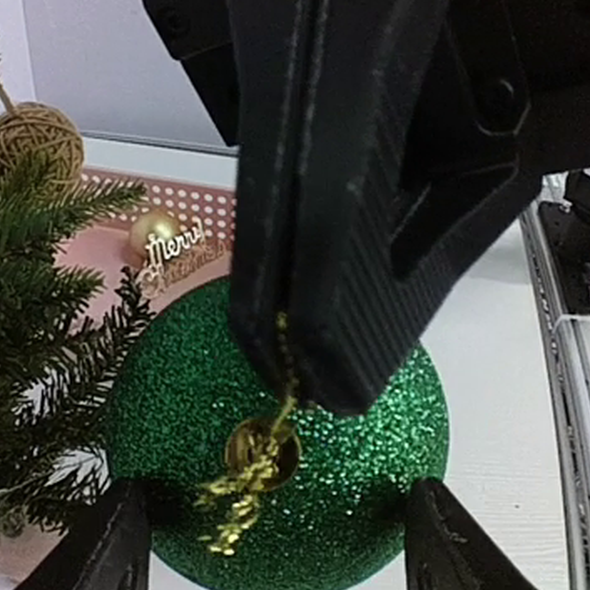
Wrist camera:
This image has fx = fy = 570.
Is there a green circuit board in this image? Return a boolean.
False
